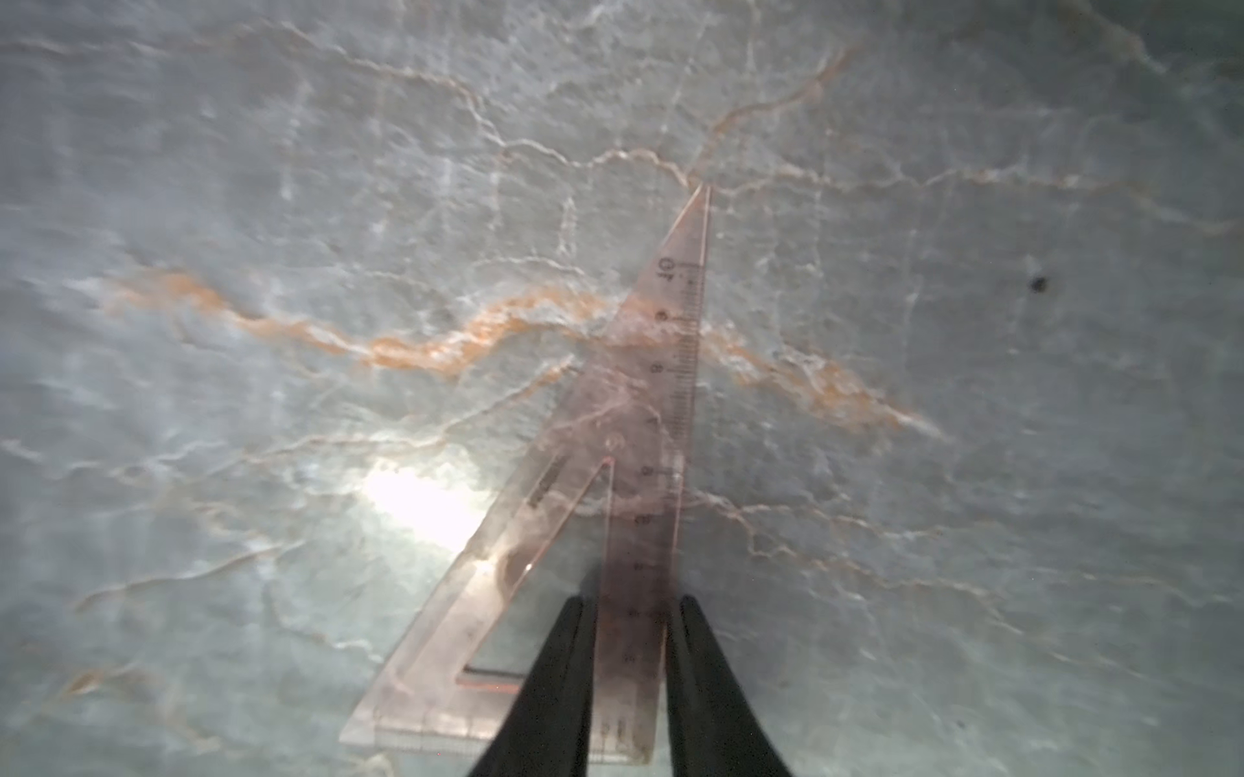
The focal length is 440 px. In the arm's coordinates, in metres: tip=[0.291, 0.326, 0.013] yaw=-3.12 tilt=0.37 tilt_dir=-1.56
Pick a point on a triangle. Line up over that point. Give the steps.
Triangle: at (434, 705)
Going straight down, the gripper lands at: (626, 614)
Offset right in the image ≈ -0.044 m
Offset up in the image ≈ -0.022 m
Image right, in the arm's axes = (cos(yaw), sin(yaw)) = (cos(-3.12), sin(-3.12)) = (-1.000, -0.022)
Image up, in the arm's axes = (-sin(yaw), cos(yaw)) = (0.022, -1.000)
Move = offset right × image right + offset up × image up = -0.044 × (-1.000, -0.022) + (-0.022) × (0.022, -1.000) = (0.044, 0.023) m
Goal = tip + move = (0.291, 0.326) + (0.044, 0.023) = (0.335, 0.349) m
Length of the move = √(0.044² + 0.023²) = 0.050 m
Lined up before the move (within 0.02 m)? 0.050 ≥ 0.02, so no
